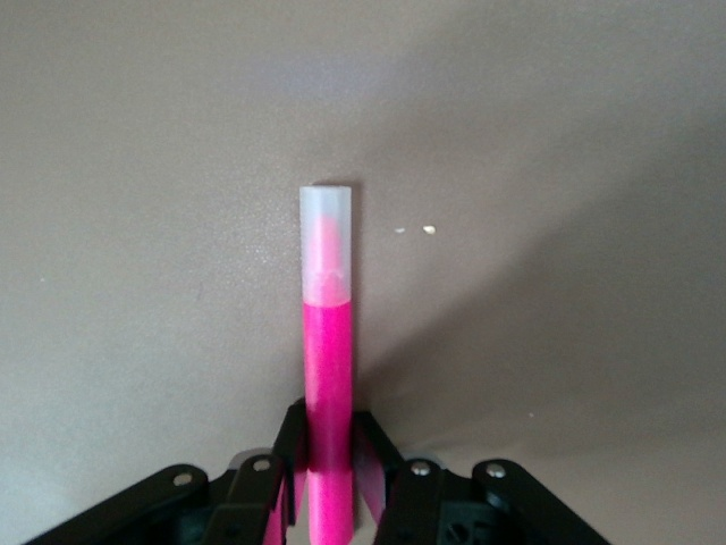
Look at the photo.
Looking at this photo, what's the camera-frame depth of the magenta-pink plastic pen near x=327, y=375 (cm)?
14.0cm

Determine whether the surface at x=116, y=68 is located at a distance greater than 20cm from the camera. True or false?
false

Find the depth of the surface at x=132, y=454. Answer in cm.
17.5cm

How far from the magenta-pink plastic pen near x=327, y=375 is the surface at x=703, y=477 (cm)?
12.4cm

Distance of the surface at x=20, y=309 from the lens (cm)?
16.8cm

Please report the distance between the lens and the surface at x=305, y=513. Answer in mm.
166mm

